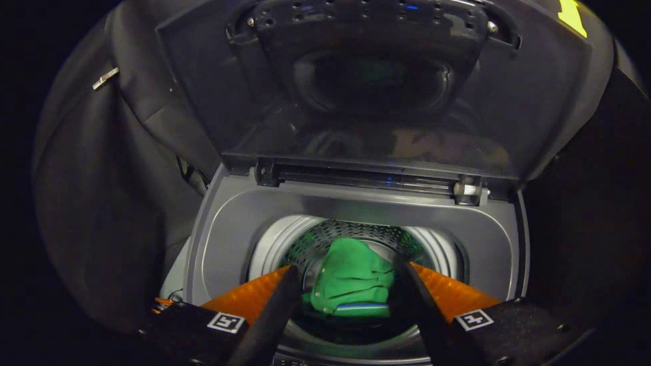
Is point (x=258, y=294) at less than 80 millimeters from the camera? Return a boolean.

false

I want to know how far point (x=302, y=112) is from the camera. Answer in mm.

167 millimeters

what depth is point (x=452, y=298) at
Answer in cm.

8.7 centimeters

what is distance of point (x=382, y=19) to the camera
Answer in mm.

86 millimeters

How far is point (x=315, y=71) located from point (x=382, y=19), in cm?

6.1 centimeters

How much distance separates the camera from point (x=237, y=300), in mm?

96 millimeters

